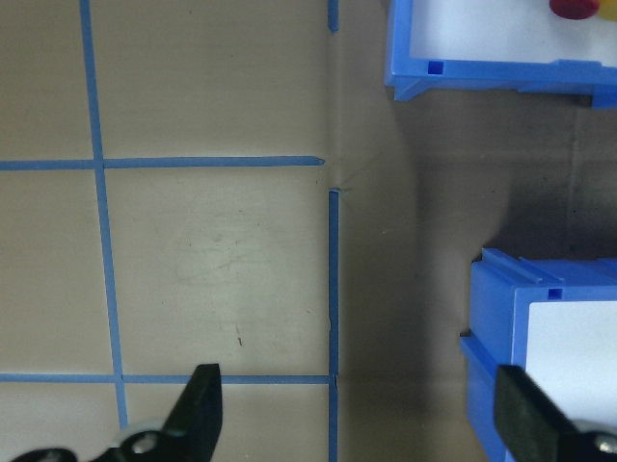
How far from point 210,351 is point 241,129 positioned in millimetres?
243

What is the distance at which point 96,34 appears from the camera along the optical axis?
436 millimetres

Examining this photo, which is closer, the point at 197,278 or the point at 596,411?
the point at 596,411

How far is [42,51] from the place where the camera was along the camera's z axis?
1.444 ft

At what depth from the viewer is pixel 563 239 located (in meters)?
0.457

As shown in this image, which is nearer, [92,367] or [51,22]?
[51,22]

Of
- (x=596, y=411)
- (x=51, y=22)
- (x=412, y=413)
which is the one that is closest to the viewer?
(x=596, y=411)

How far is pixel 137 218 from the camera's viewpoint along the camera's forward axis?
0.467m

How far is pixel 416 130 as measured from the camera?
17.42 inches

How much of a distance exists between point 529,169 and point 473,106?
86 mm

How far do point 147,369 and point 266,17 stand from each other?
39.2 cm

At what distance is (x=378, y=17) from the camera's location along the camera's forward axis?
0.425m

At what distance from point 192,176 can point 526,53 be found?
346 mm

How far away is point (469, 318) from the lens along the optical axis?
475mm

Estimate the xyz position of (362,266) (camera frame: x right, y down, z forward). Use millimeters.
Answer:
(53, 37, 469)

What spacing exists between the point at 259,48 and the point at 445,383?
0.402m

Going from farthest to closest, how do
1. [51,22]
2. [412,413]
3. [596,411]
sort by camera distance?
[412,413]
[51,22]
[596,411]

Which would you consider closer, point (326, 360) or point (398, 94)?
point (398, 94)

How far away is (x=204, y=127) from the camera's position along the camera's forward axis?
448 millimetres

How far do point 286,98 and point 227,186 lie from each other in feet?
0.351

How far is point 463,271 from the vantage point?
467 millimetres

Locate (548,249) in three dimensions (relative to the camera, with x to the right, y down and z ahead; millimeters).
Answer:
(243, 19, 460)

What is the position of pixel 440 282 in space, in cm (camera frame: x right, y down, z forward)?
(13.4, 5.4, 46.9)
